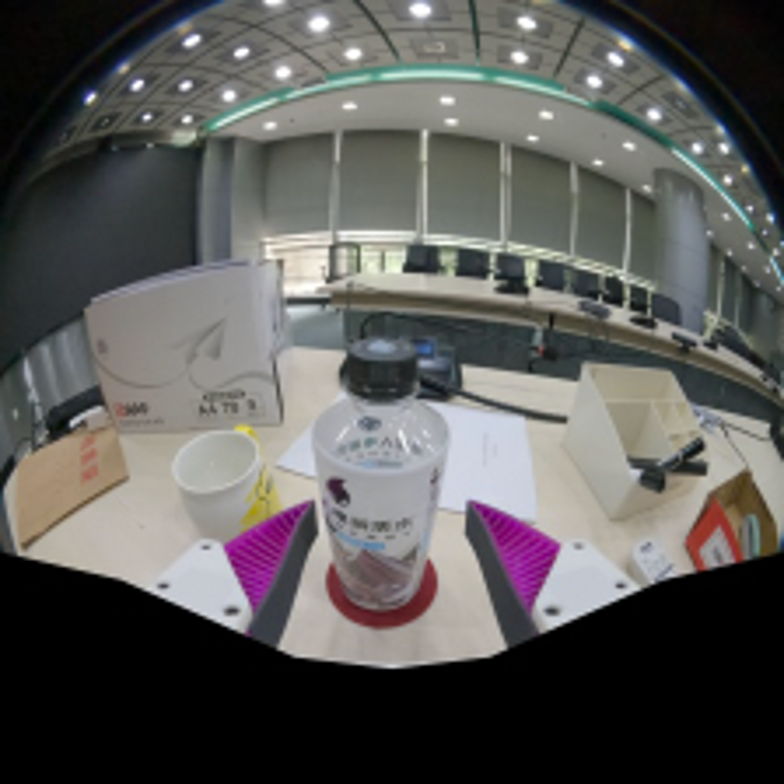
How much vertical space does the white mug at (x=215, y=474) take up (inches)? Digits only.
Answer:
3.3
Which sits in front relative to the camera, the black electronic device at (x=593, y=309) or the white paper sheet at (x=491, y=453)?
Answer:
white paper sheet
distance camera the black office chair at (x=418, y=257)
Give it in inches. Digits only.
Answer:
159.7
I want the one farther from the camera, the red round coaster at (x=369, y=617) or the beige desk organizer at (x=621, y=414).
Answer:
beige desk organizer
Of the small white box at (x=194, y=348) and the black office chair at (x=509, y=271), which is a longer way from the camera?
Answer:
black office chair
